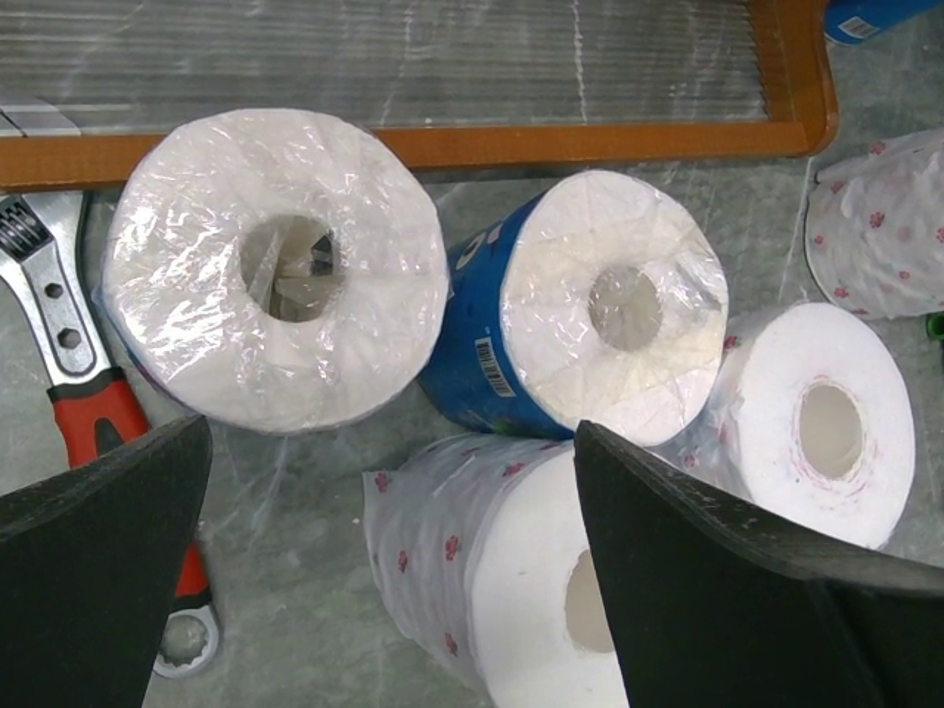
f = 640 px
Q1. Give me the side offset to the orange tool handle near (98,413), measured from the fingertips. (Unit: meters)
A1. left by 0.12 meters

